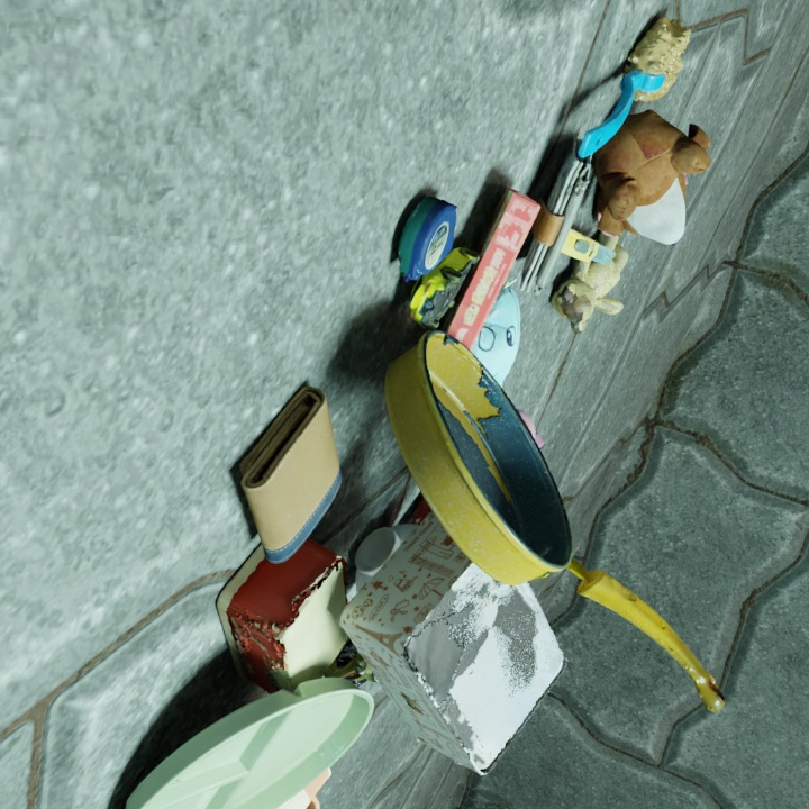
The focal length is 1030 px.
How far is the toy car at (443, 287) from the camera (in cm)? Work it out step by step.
Opposite edges: (463, 248), (417, 323)
Physical size ≈ 6.8 cm
Size in the image = √((463 − 417)² + (323 − 248)²) = 88 px
Distance from the camera = focal length × physical size ÷ size in the image = 1030 × 6.8 ÷ 88 = 79.6 cm
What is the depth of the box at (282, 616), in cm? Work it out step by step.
Opposite edges: (262, 546), (262, 689)
Physical size ≈ 11.3 cm
Size in the image = 689 − 546 = 143 px
Distance from the camera = focal length × physical size ÷ size in the image = 1030 × 11.3 ÷ 143 = 81.4 cm
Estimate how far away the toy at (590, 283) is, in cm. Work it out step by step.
Opposite edges: (559, 313), (626, 250)
Physical size ≈ 10.9 cm
Size in the image = √((626 − 559)² + (313 − 250)²) = 92 px
Distance from the camera = focal length × physical size ÷ size in the image = 1030 × 10.9 ÷ 92 = 122.0 cm
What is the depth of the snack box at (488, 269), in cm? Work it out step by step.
Opposite edges: (526, 195), (458, 341)
Physical size ≈ 13.2 cm
Size in the image = √((526 − 458)² + (341 − 195)²) = 161 px
Distance from the camera = focal length × physical size ÷ size in the image = 1030 × 13.2 ÷ 161 = 84.4 cm
